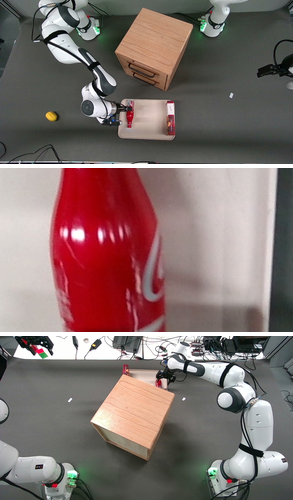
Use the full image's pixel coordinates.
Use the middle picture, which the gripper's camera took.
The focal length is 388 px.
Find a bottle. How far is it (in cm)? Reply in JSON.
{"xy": [105, 288], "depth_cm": 16.3}
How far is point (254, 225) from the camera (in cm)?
19.4
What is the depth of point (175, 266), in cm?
21.3
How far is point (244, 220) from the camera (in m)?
0.195
